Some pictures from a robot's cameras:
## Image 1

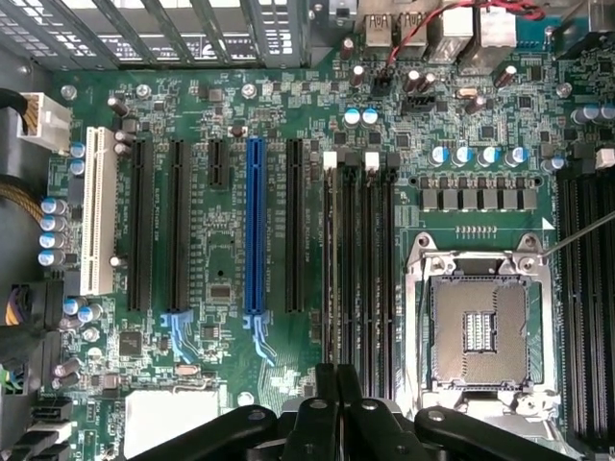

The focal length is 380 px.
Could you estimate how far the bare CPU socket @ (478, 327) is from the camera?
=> 7.7 inches
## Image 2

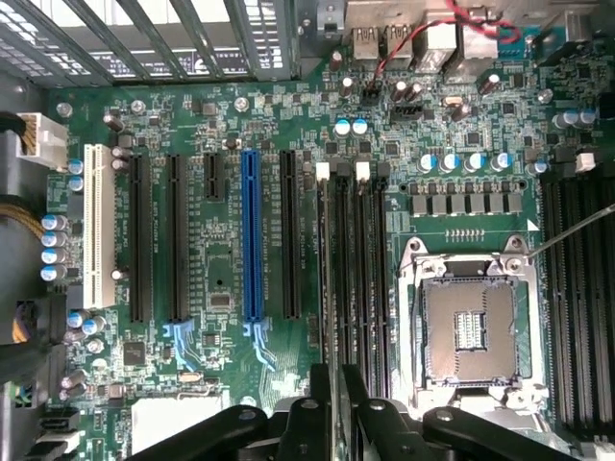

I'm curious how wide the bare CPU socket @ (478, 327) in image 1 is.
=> 1.8 inches
